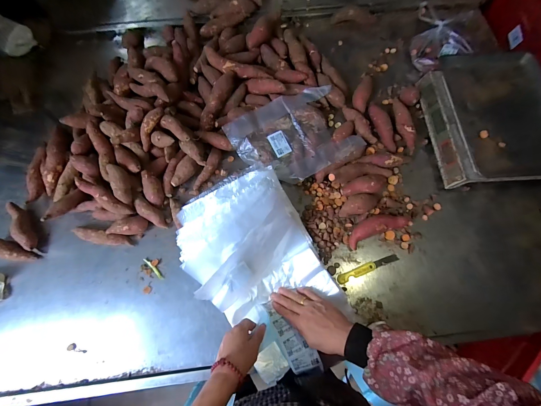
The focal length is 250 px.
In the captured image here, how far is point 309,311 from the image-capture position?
1.535 feet

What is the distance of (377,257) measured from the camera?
0.56 meters

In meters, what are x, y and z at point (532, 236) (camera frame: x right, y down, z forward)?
(0.604, 0.077, 0.573)

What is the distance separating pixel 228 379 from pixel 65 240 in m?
0.50

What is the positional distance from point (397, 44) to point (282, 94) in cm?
42.7

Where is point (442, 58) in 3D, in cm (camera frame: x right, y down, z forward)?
(44.5, -37.3, 64.0)

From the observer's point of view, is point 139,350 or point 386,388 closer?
point 386,388

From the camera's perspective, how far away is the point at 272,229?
1.580 feet

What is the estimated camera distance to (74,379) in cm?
48.4

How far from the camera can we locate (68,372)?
1.596ft

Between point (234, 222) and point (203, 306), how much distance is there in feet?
0.69

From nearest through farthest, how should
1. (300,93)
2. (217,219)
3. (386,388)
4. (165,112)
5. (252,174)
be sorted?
1. (386,388)
2. (217,219)
3. (252,174)
4. (165,112)
5. (300,93)

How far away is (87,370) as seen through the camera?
49.1 centimetres

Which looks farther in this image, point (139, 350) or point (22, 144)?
point (22, 144)

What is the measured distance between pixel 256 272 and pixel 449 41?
0.83 m

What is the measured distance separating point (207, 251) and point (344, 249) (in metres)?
0.31

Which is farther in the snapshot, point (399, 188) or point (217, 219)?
point (399, 188)

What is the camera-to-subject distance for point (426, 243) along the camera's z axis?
56.3 centimetres

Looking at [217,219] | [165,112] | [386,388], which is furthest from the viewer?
[165,112]

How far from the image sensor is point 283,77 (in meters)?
0.68

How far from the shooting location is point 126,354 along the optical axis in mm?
501

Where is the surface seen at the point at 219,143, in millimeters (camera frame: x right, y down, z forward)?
(-124, -145, 603)

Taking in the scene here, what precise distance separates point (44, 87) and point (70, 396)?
761 mm
